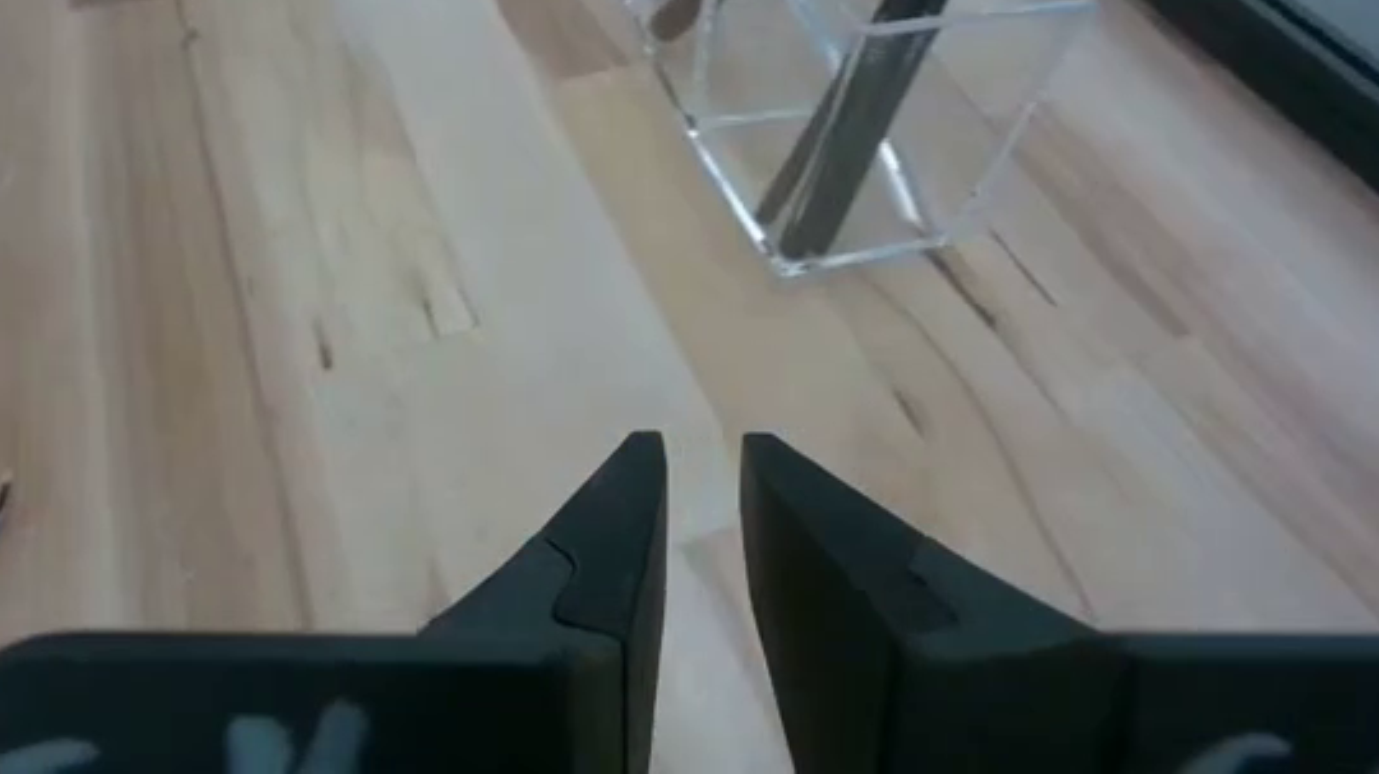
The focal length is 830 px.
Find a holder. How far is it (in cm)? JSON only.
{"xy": [856, 44], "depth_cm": 19.3}
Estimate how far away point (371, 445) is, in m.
0.19
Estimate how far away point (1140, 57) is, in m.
0.28
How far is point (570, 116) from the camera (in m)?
0.25
